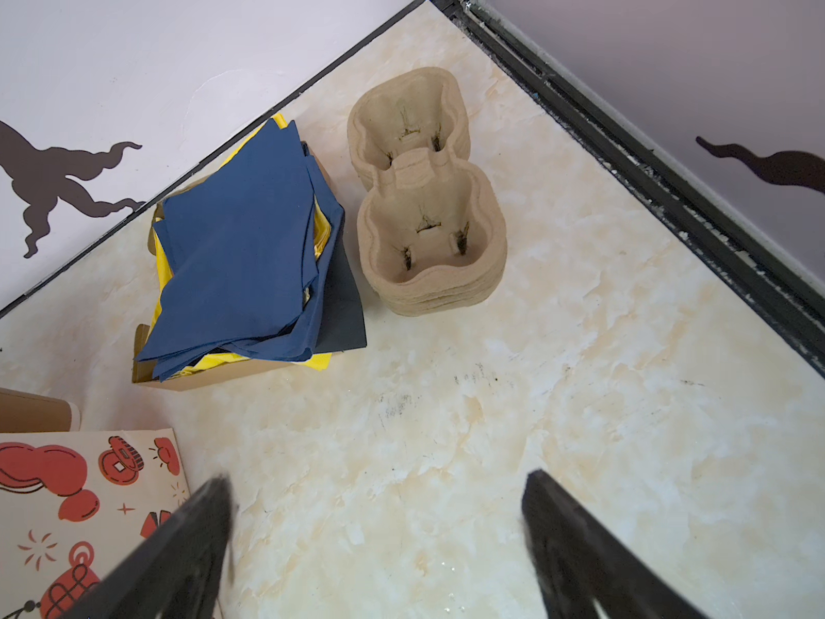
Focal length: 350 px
How much is the width of the pulp cup carriers?
That'd be about 0.099m.
What depth would a depth sensor at the camera report for the pulp cup carriers?
0.302m, roughly.
